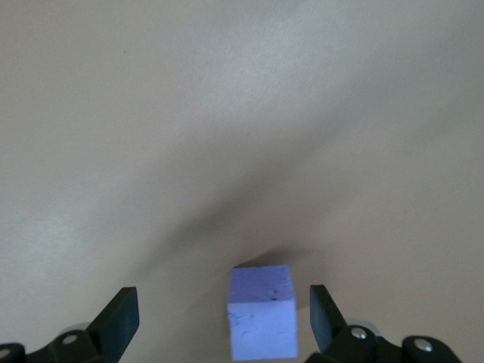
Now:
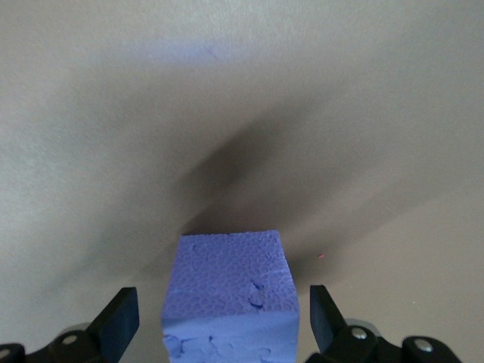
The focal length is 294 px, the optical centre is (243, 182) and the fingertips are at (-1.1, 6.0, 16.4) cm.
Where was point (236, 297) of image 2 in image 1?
[263, 295]
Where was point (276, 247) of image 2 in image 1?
[286, 273]
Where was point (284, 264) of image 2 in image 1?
[290, 281]
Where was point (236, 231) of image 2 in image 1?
[262, 265]
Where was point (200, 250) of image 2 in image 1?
[244, 275]
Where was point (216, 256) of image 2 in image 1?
[253, 278]
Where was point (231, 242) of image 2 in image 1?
[260, 271]
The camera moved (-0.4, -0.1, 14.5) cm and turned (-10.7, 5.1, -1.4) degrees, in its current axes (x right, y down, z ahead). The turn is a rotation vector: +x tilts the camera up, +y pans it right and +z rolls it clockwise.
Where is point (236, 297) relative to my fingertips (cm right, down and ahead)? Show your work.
In image 1: (263, 295)
Lens distortion: small
Without the rotation = (263, 295) rotated by (10.7, -5.1, 1.4) degrees = (234, 236)
Disparity in y = 236 - 297 = -61 px
Pixels from centre = 236 - 182 = 54 px
Depth = (focal length * move down - pixels from centre * move ahead) / disparity = (294 * (-0.1) - 54 * 14.5) / (-61) = (-29.4 - 783) / (-61) = -812.4 / (-61) = 13.3 cm
Right of the camera = (x - centre x) * depth / focal length = (236 - 243) * 13.3 / 294 = -0.3 cm
Down from the camera = (y - centre y) * depth / focal length = (297 - 182) * 13.3 / 294 = 5.2 cm
From the fingertips = (right, down, depth) - fingertips = (-0.3, 5.2, 13.3) - (-1.1, 6.0, 16.4) = (0.8, -0.8, -3.1) cm
Between the fingers? maybe
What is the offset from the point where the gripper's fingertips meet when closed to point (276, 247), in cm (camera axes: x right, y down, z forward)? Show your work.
In image 1: (286, 273)
Lens distortion: small
Without the rotation = (286, 273) rotated by (10.7, -5.1, 1.4) degrees = (257, 216)
Disparity in y = 216 - 247 = -31 px
Pixels from centre = 216 - 182 = 34 px
Depth = (focal length * move down - pixels from centre * move ahead) / disparity = (294 * (-0.1) - 34 * 14.5) / (-31) = (-29.4 - 493) / (-31) = -522.4 / (-31) = 16.9 cm
Right of the camera = (x - centre x) * depth / focal length = (276 - 243) * 16.9 / 294 = 1.9 cm
Down from the camera = (y - centre y) * depth / focal length = (247 - 182) * 16.9 / 294 = 3.7 cm
From the fingertips = (right, down, depth) - fingertips = (1.9, 3.7, 16.9) - (-1.1, 6.0, 16.4) = (3.0, -2.3, 0.5) cm
Between the fingers? no
